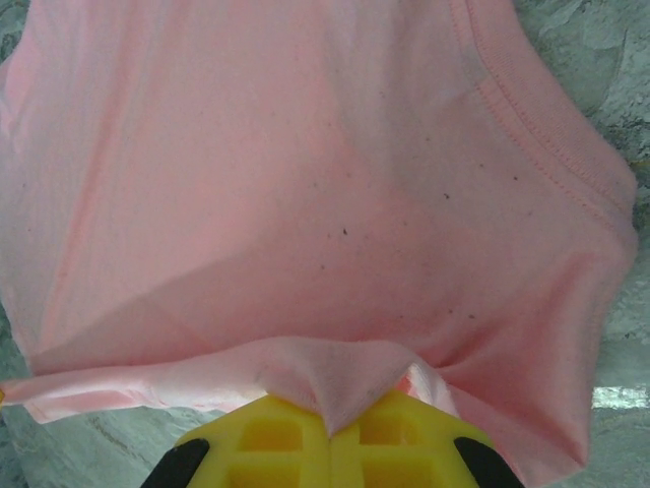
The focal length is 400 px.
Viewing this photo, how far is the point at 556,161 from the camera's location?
14.4 centimetres

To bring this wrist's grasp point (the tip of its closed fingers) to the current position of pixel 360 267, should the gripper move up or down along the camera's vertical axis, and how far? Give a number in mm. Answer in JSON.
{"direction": "up", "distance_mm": 24}

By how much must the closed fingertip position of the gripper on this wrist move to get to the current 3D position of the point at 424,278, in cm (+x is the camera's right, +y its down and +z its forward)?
(4.4, -2.0, 9.0)

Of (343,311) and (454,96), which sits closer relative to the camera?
(454,96)

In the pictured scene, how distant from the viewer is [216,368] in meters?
0.254

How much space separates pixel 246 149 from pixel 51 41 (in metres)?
0.221

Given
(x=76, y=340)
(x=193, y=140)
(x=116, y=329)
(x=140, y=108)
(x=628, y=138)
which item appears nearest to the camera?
(x=628, y=138)

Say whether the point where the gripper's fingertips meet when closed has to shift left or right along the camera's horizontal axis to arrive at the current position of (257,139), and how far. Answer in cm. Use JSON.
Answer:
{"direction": "left", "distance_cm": 3.9}

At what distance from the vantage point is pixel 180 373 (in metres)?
0.279

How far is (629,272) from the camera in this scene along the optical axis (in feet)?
0.464

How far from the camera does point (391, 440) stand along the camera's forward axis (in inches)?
2.88

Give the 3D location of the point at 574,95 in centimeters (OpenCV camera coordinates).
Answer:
(8.8, -5.3, 13.9)

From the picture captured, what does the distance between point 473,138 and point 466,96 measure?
17 millimetres

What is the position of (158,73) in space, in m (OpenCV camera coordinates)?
(-0.107, -0.110, 0.253)

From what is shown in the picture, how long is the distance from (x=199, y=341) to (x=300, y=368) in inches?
8.57

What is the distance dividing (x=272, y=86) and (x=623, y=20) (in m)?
0.148

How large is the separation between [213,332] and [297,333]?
0.074 metres

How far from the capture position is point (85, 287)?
0.367 m

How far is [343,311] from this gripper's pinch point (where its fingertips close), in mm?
118

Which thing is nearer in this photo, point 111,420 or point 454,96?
point 454,96

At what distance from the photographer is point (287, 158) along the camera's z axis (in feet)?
0.695

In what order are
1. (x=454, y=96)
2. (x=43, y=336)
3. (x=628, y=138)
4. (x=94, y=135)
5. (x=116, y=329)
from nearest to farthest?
(x=628, y=138) < (x=454, y=96) < (x=94, y=135) < (x=116, y=329) < (x=43, y=336)

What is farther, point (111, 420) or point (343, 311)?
point (111, 420)

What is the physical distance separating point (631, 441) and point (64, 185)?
1.386 ft

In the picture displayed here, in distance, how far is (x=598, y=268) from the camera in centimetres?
14.1

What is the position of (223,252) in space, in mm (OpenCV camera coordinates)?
(-66, 5, 255)

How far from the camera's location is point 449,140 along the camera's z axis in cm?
16.5
